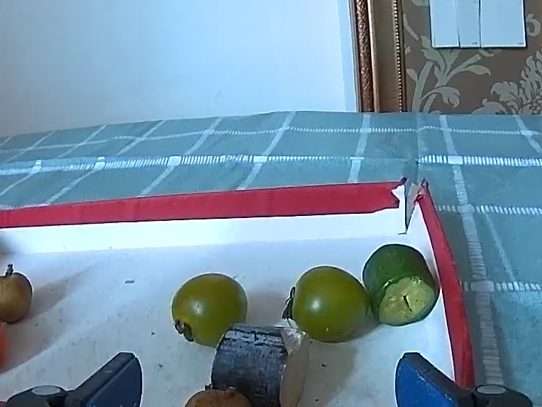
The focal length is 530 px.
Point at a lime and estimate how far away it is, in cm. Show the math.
Position in the image: (209, 302)
Opposite edges: (179, 333), (236, 281)
Span in the image = sqrt((236 - 179)^2 + (333 - 281)^2) = 77 px
Actual span ≈ 3.6 cm
Depth = focal length * actual span / span in the image = 530 * 3.6 / 77 = 24.8 cm
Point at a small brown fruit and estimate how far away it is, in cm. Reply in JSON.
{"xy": [8, 295], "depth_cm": 27.3}
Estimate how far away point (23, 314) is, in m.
0.28
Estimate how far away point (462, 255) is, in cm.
30.6
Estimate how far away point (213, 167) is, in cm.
49.9
